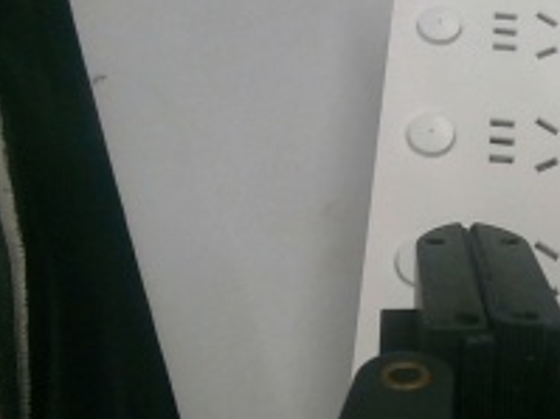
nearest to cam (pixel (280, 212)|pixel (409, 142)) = Pixel (409, 142).
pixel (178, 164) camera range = 9.2 in.
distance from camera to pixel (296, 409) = 7.6 in.
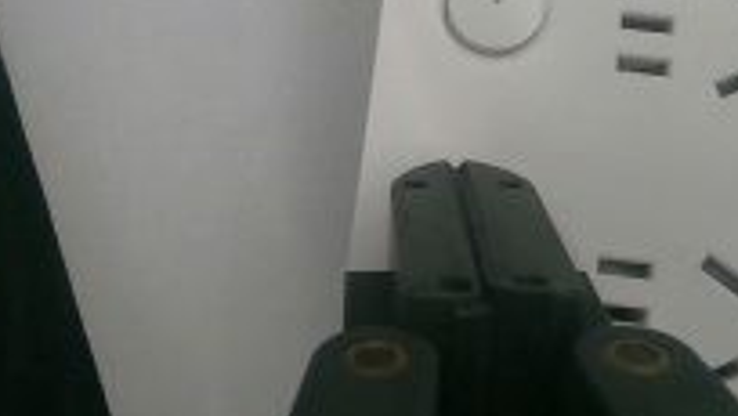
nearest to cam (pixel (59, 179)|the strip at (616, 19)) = The strip at (616, 19).
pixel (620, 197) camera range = 4.4 in.
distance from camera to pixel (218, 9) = 5.8 in.
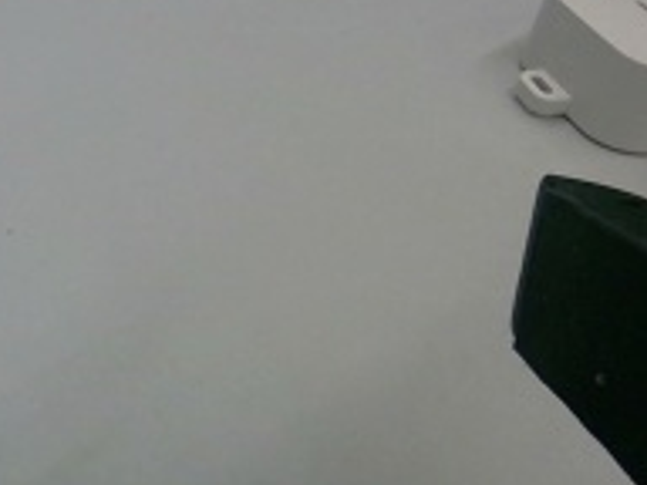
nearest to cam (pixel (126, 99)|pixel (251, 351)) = Pixel (251, 351).
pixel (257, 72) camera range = 11.2 in.
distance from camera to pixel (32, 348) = 7.1 in.
